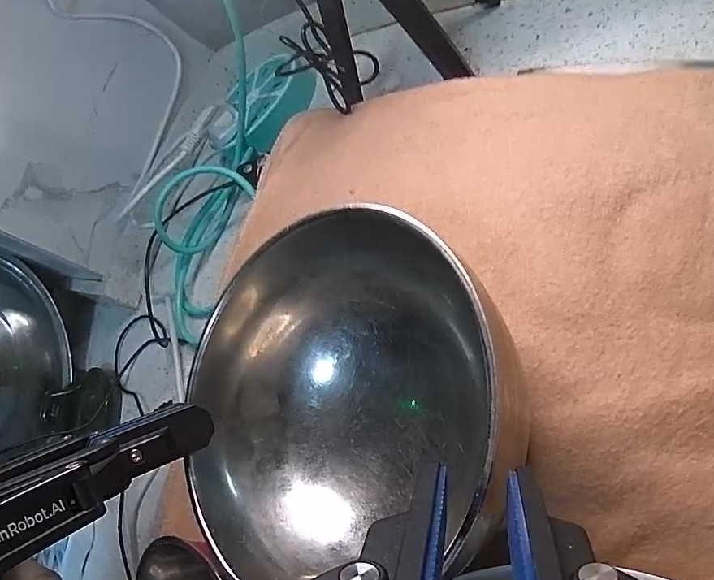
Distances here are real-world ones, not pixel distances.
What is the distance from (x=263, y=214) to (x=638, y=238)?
233mm

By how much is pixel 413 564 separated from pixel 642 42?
1.047ft

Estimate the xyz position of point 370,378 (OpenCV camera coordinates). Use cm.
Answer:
(0.5, 3.1, 17.5)

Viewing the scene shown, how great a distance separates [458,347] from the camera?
0.495ft

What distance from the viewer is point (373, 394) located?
17.4 centimetres

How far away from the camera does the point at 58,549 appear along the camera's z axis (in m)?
0.427

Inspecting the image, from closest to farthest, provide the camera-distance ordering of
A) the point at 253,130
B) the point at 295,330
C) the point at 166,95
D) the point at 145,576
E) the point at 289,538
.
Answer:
1. the point at 289,538
2. the point at 295,330
3. the point at 145,576
4. the point at 253,130
5. the point at 166,95

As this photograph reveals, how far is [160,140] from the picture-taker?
20.45 inches

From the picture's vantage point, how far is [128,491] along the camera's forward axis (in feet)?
1.351

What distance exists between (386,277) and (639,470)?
0.369 feet

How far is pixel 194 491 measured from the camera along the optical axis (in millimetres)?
182

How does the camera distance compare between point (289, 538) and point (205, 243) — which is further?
point (205, 243)

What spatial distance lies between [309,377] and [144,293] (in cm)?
38.4

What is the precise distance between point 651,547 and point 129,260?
1.699 ft

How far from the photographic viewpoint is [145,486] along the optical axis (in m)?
0.394

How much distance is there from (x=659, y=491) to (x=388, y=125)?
0.815ft

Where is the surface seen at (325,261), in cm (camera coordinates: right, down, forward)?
(-1.2, -1.0, 18.7)

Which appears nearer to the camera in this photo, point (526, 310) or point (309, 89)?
point (526, 310)

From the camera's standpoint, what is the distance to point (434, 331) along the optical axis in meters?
0.159

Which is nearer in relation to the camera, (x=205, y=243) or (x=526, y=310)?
(x=526, y=310)

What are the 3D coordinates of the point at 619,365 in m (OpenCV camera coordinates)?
(0.096, 0.027, 0.165)

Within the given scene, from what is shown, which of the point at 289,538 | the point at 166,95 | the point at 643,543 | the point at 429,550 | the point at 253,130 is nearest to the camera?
the point at 429,550

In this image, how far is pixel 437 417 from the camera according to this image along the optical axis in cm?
15.4
